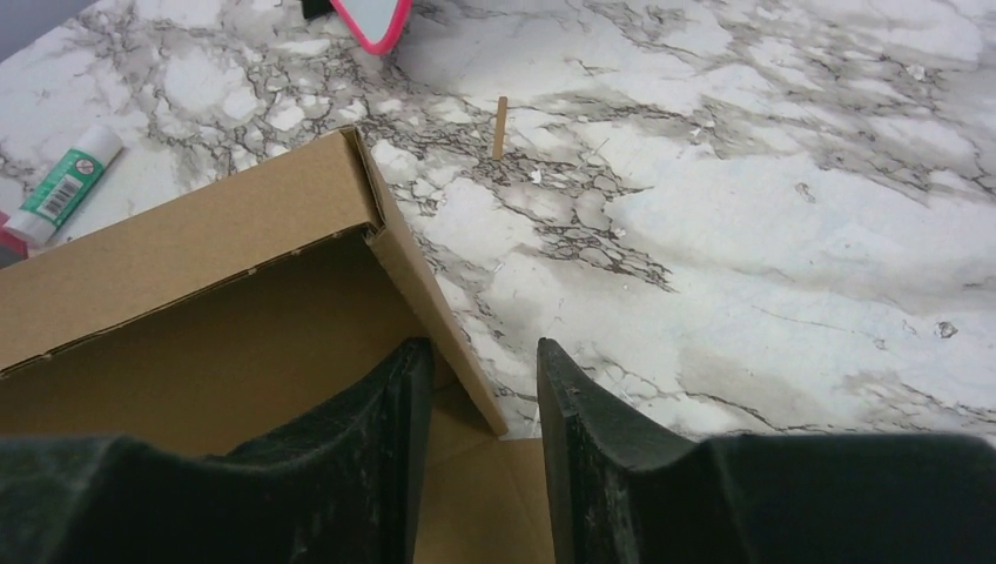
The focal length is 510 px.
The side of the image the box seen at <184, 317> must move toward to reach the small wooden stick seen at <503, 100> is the right.
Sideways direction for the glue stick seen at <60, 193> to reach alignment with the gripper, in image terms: right.
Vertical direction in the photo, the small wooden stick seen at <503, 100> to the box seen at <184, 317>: down.
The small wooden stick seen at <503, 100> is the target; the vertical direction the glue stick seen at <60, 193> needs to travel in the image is up.
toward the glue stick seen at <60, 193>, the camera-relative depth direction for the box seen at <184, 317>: farther
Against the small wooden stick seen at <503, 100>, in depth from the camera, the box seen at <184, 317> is closer.
